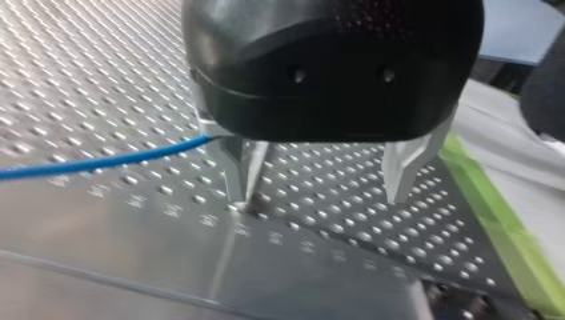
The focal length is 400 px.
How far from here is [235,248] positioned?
0.724 ft

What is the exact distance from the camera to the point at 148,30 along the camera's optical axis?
43.1 cm

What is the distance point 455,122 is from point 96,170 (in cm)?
46.9

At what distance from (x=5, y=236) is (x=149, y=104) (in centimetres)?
15.5

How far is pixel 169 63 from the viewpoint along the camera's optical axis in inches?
15.10

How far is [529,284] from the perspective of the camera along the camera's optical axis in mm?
288

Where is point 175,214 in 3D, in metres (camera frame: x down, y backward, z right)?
(0.023, -0.226, -0.062)

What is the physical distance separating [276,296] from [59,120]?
176 mm

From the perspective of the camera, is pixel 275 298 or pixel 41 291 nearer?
pixel 41 291

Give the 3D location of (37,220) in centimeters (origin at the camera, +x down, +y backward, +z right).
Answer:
(2.3, -19.2, -11.8)

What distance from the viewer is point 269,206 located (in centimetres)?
26.1

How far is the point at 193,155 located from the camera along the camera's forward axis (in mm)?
276

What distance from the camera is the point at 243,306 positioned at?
0.632 feet

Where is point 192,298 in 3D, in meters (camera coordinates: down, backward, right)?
(0.058, -0.187, -0.043)

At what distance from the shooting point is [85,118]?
269 mm

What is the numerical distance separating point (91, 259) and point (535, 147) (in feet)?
2.213

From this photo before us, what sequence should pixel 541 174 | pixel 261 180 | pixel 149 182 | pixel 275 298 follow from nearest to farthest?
pixel 275 298
pixel 149 182
pixel 261 180
pixel 541 174

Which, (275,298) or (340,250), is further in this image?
(340,250)

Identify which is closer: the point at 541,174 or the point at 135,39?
the point at 135,39

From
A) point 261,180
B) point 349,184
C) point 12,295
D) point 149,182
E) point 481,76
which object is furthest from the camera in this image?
point 481,76

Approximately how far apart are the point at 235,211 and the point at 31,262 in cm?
10.7

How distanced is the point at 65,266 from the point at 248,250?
0.088 meters

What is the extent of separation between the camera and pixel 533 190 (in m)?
0.445
